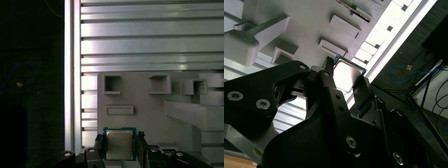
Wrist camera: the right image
* **the surface at column 236, row 52 z distance from camera:** 5.4 in
* **the grey fixture plate located at column 304, row 28 depth estimate:** 10.1 in
* **distance from camera to the surface at column 308, row 119:** 3.0 in
* **closer one (the surface at column 376, row 79, the surface at column 283, row 102):** the surface at column 283, row 102
